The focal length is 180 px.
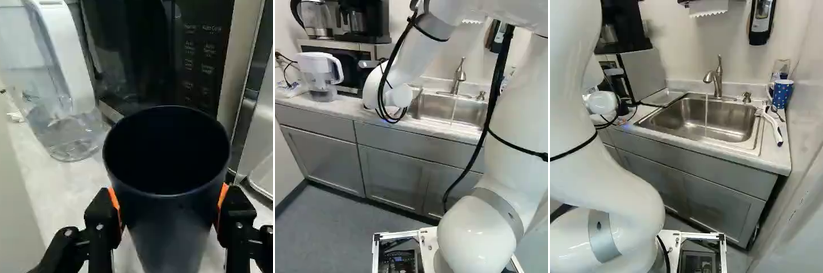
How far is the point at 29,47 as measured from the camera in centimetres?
25.2

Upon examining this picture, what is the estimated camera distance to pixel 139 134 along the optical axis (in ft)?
0.48

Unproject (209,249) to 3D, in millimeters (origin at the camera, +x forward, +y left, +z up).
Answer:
(198, -85, -134)

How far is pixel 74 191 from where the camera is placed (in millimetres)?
310

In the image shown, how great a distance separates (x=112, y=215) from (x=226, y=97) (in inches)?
5.34

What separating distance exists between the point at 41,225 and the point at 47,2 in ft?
0.88

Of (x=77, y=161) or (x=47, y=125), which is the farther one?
(x=77, y=161)

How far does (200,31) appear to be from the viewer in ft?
0.51

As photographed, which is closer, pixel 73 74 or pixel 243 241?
pixel 243 241

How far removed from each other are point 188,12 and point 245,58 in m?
0.07

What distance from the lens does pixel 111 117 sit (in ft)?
1.35

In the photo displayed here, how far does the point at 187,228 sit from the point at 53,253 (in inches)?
3.11

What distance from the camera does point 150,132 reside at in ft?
0.48

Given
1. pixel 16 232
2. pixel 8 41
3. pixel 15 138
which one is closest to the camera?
pixel 8 41

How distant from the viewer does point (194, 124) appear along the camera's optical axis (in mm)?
134

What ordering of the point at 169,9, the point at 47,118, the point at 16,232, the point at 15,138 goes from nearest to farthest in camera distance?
the point at 169,9 < the point at 47,118 < the point at 15,138 < the point at 16,232

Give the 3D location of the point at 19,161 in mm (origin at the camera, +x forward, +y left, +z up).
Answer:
(401, 227, -50)

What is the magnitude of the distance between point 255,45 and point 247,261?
5.89 inches

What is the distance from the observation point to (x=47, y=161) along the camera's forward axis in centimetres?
38.7

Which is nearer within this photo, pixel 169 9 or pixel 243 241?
pixel 243 241

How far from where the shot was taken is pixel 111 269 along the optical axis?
9.8 cm

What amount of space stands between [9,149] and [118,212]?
0.72 meters

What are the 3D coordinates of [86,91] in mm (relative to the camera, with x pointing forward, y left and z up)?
(243, 60, 54)
